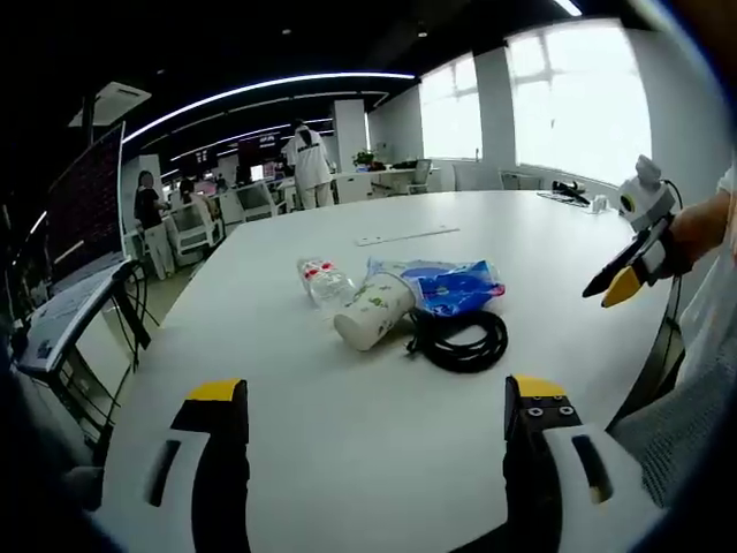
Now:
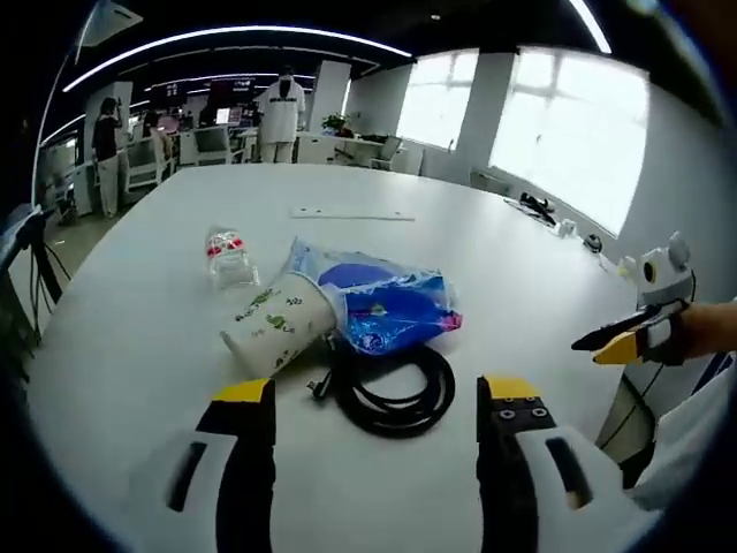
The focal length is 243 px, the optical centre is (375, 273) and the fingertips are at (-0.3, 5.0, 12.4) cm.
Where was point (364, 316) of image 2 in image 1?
[433, 296]
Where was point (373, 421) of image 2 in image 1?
[453, 361]
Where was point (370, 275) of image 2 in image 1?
[432, 272]
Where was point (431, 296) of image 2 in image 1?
[479, 276]
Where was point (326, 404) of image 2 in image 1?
[416, 357]
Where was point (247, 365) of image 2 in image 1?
[355, 339]
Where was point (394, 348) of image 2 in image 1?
[459, 311]
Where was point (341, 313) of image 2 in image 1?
[418, 294]
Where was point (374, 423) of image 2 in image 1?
[454, 363]
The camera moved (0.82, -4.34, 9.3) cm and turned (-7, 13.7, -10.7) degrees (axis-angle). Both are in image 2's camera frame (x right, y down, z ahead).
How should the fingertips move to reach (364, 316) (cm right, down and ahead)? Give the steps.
Match in image 1: (433, 296)
Lens distortion: small
Corrected for the turn = (433, 296) rotated by (7, -13.7, 10.7) degrees = (372, 271)
Shift in y = 271 - 316 = -45 px
Pixels from centre = 271 - 273 = -2 px
Depth = (focal length × move down - pixels from centre × move ahead) / shift = (243 × (-4.34) - (-2) × 9.3) / (-45) = (-1054.62 - (-18.6)) / (-45) = -1036.02 / (-45) = 23.0 cm
Right of the camera = (x - centre x) × depth / focal length = (364 - 375) × 23.0 / 243 = -1.0 cm
Down from the camera = (y - centre y) × depth / focal length = (316 - 273) × 23.0 / 243 = 4.1 cm
From the fingertips = (right, down, depth) - fingertips = (-1.0, 4.1, 23.0) - (-0.3, 5.0, 12.4) = (-0.7, -0.9, 10.6) cm
Is that point where the fingertips would close? no
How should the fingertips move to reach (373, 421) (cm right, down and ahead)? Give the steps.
Match in image 1: (453, 361)
Lens distortion: too large to triangulate
Depth ≈ 16.1 cm
Right of the camera ≈ -0.2 cm
Down from the camera ≈ 11.3 cm
From the fingertips = (right, down, depth) - fingertips = (-0.2, 11.3, 16.1) - (-0.3, 5.0, 12.4) = (0.1, 6.3, 3.7) cm
Is that point where the fingertips would close? no
